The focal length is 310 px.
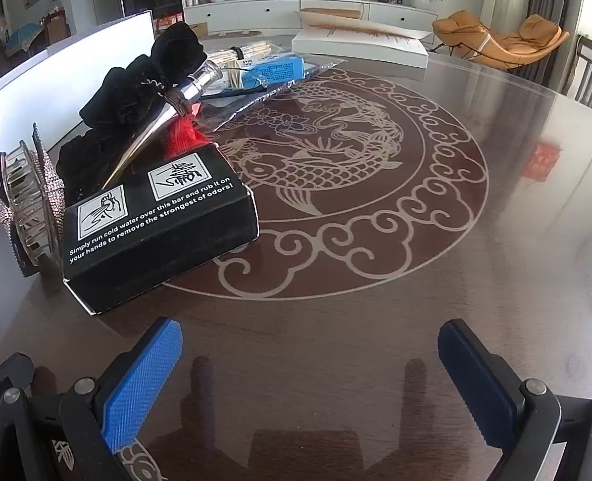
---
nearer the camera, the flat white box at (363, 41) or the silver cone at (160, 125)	silver cone
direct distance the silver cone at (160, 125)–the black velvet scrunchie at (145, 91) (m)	0.03
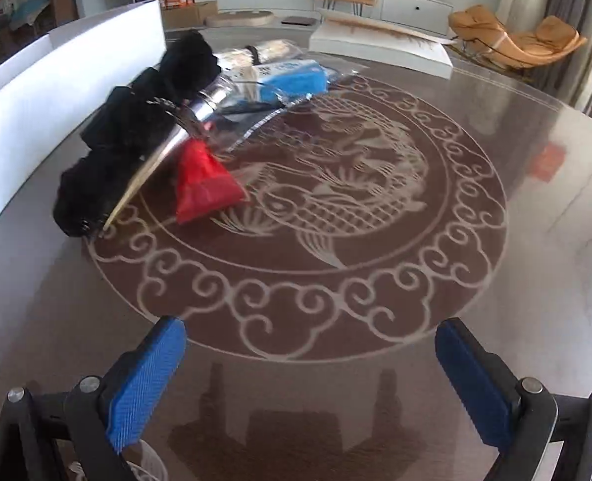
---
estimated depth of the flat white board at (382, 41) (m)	0.34
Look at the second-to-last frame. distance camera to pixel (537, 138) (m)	0.25
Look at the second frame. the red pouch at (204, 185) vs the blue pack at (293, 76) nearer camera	red pouch
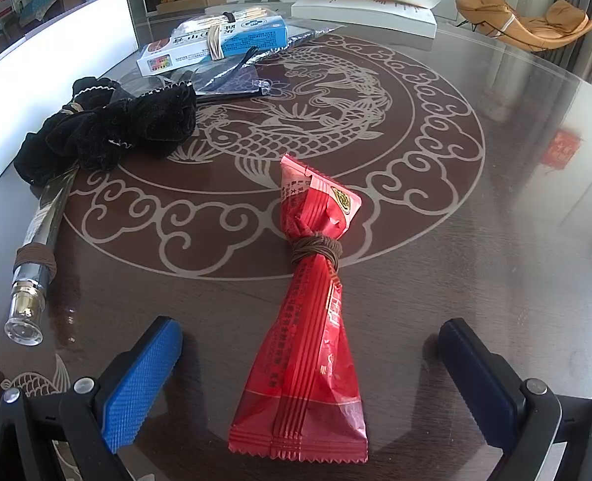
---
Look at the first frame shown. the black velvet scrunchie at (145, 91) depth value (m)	0.17
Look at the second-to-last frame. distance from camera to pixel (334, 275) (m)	0.16
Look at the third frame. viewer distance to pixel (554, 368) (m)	0.09
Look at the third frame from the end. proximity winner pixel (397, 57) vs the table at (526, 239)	table at (526, 239)
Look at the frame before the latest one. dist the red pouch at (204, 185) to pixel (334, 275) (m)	0.09
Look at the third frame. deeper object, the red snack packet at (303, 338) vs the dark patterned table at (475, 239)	dark patterned table
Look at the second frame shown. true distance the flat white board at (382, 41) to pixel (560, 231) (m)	0.33
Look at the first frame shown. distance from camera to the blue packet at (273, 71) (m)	0.25
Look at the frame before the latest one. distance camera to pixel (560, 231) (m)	0.18
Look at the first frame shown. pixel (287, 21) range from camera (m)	2.24
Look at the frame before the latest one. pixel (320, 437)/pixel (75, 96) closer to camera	pixel (320, 437)
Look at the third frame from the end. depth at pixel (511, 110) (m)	0.29
